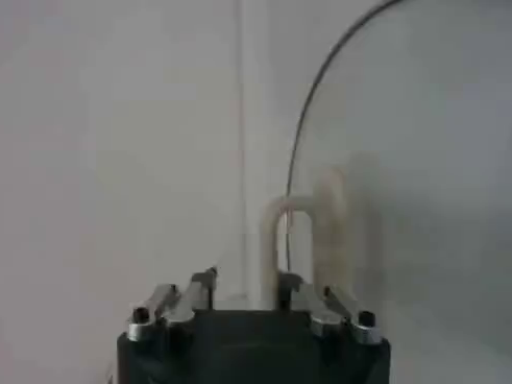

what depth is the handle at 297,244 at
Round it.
0.33 m
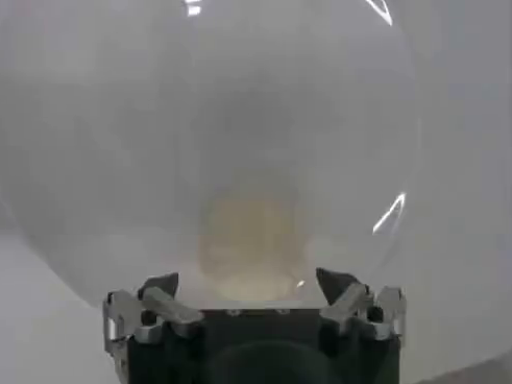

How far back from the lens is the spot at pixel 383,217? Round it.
0.31 m
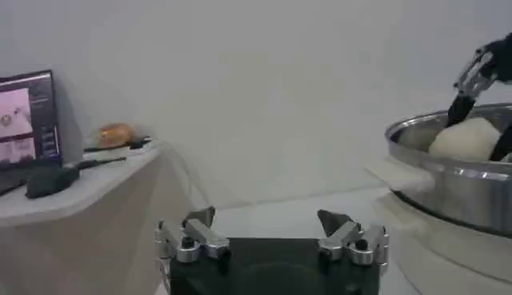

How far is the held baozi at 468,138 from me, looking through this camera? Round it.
0.33 m
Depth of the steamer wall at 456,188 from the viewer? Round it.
0.27 m
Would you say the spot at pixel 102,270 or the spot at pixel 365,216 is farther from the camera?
the spot at pixel 102,270
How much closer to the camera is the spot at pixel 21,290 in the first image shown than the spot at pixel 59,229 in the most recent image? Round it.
0.30 m
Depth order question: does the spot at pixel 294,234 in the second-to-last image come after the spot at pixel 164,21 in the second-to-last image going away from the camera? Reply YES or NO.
YES
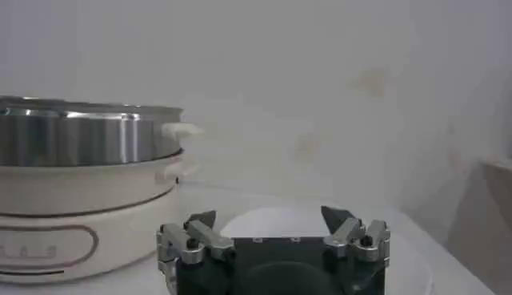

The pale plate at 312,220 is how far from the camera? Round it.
0.55 m
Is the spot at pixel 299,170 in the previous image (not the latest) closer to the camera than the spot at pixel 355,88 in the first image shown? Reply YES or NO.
NO
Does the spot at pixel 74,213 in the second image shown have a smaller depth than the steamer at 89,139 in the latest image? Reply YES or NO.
YES
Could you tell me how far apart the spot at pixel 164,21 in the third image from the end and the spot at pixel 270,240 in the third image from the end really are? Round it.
0.18 m
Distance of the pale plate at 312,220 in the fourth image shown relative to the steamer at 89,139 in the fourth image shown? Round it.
0.42 m
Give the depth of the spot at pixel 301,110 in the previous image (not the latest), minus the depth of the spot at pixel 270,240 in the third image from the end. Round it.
0.41 m
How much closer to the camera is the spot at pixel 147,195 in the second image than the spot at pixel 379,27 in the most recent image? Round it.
0.42 m
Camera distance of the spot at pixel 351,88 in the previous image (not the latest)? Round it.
0.66 m
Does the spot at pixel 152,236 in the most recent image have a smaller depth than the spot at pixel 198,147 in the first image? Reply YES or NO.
YES
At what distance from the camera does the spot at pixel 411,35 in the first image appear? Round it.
0.19 m
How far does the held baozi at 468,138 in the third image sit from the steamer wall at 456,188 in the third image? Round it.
0.10 m
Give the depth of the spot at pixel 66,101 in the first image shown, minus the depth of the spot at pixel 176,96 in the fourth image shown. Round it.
-0.25 m
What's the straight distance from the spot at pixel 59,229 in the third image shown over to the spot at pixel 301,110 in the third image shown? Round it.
0.83 m
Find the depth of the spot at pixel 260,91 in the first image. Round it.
0.45 m
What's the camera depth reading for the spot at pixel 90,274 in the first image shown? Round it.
0.54 m
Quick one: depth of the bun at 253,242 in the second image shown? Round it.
0.27 m
